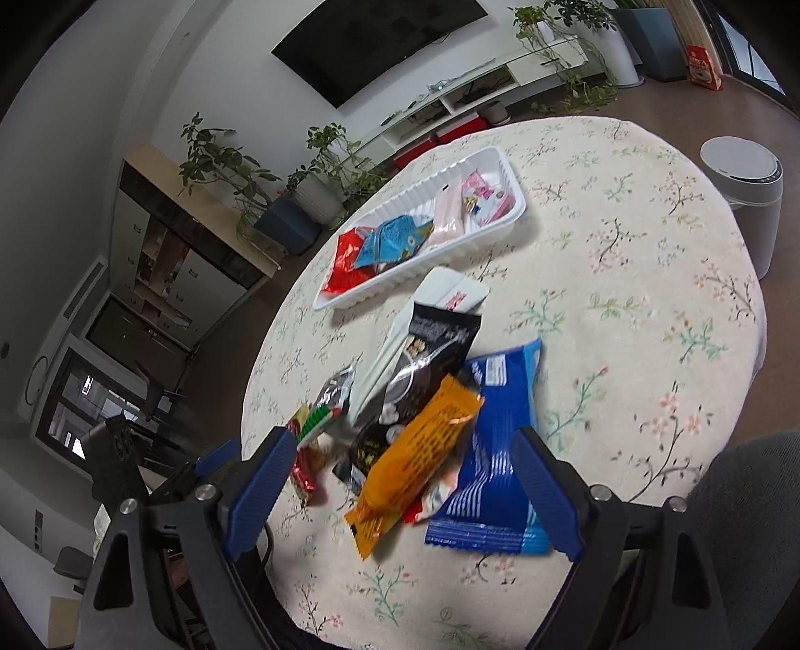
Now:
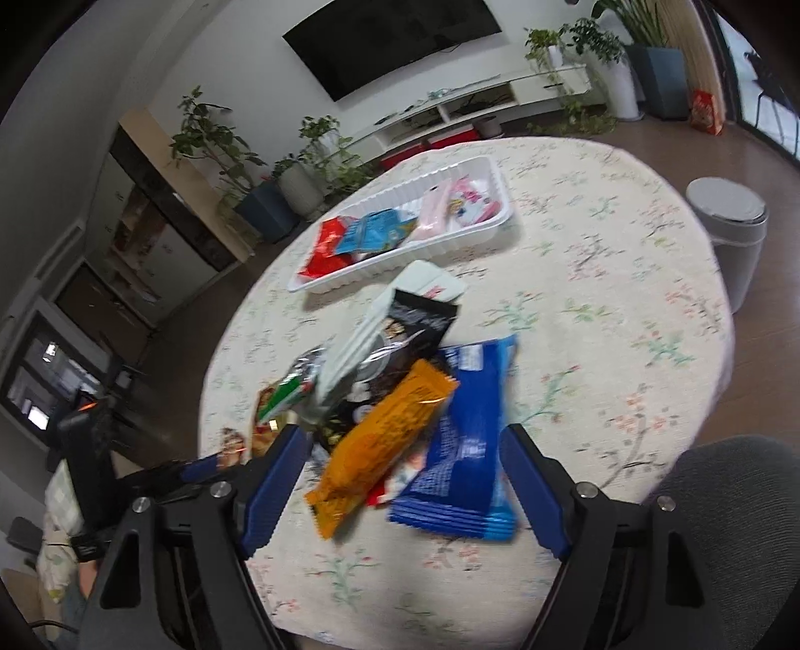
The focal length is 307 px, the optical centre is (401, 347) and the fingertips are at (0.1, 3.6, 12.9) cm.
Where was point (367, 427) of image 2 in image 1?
[398, 448]
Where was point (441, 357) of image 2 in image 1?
[468, 372]
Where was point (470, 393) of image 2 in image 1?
[498, 408]
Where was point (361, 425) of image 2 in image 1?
[393, 447]
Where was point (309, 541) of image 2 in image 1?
[351, 560]
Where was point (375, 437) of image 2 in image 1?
[407, 459]
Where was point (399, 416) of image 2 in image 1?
[429, 437]
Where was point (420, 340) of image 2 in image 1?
[444, 356]
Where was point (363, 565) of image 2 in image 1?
[403, 582]
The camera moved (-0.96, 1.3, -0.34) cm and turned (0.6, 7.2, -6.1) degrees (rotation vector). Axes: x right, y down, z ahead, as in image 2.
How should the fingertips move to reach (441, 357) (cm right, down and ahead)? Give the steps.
In image 1: (468, 372)
Lens distortion: small
Corrected for the turn = (468, 372) rotated by (-0.6, -7.2, 6.1) degrees = (425, 380)
Shift in y = 380 - 357 = 23 px
Pixels from centre = 380 - 347 = 33 px
Depth = (focal length × move down - pixels from centre × move ahead) / shift = (307 × 1.3 - 33 × (-0.34)) / 23 = (399.1 - (-11.22)) / 23 = 410.32 / 23 = 17.8 cm
Right of the camera = (x - centre x) × depth / focal length = (441 - 401) × 17.8 / 307 = 2.3 cm
Down from the camera = (y - centre y) × depth / focal length = (357 - 347) × 17.8 / 307 = 0.6 cm
From the fingertips = (right, down, depth) - fingertips = (2.3, 0.6, 17.8) - (0.1, 3.6, 12.9) = (2.2, -3.0, 4.9) cm
If I closed now, would that point be between the fingertips? no
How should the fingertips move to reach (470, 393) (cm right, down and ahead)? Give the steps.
In image 1: (498, 408)
Lens distortion: too large to triangulate
Depth ≈ 15.3 cm
Right of the camera = (x - centre x) × depth / focal length = (470 - 401) × 15.3 / 307 = 3.4 cm
Down from the camera = (y - centre y) × depth / focal length = (393 - 347) × 15.3 / 307 = 2.3 cm
From the fingertips = (right, down, depth) - fingertips = (3.4, 2.3, 15.3) - (0.1, 3.6, 12.9) = (3.3, -1.3, 2.4) cm
If I closed now, would that point be between the fingertips? no
